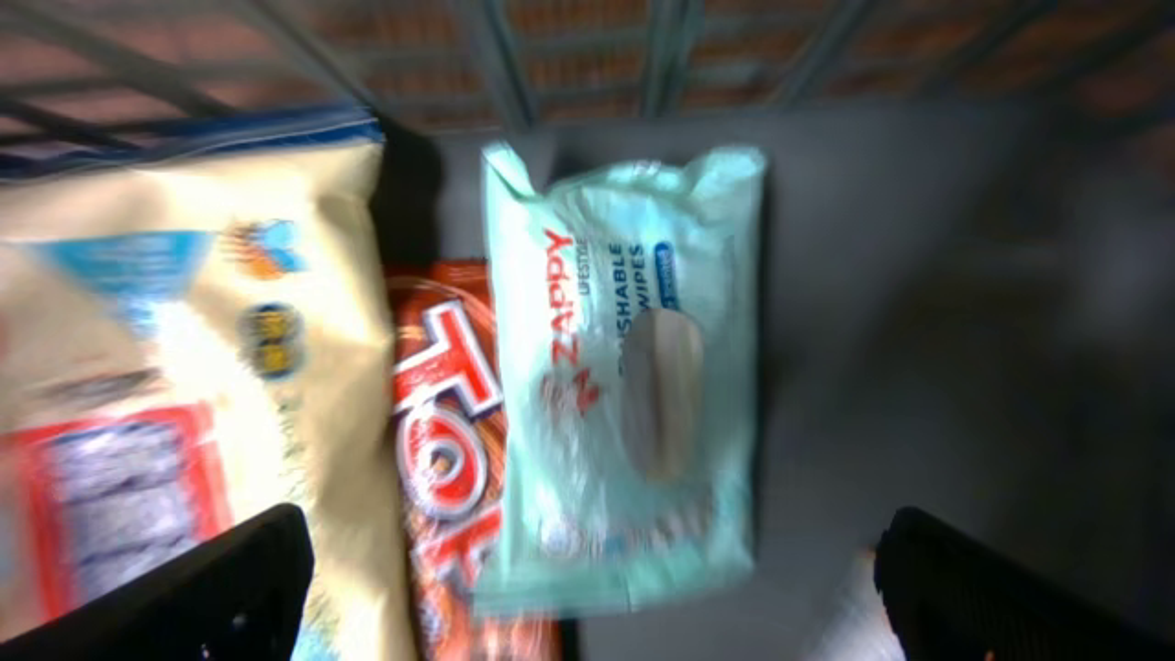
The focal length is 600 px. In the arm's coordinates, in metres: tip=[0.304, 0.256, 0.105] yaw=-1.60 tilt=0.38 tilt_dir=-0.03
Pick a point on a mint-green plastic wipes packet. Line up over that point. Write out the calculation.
Mint-green plastic wipes packet: at (621, 250)
Where the gripper would land: (587, 447)
Error right in the picture: about 0.009 m
Error up in the picture: about 0.049 m
Picture right, in the arm's axes = (cos(yaw), sin(yaw)) = (cos(-1.60), sin(-1.60)) = (-0.029, -1.000)
Picture up, in the arm's axes = (-sin(yaw), cos(yaw)) = (1.000, -0.029)
Move = error right * picture right + error up * picture up = 0.009 * (-0.029, -1.000) + 0.049 * (1.000, -0.029) = (0.049, -0.010) m
New position = tip + move = (0.304, 0.256) + (0.049, -0.010) = (0.353, 0.246) m
Distance to move = sqrt(0.049^2 + (-0.010)^2) = 0.050 m
Lined up before moving (within 0.02 m)? 0.050 >= 0.02, so no
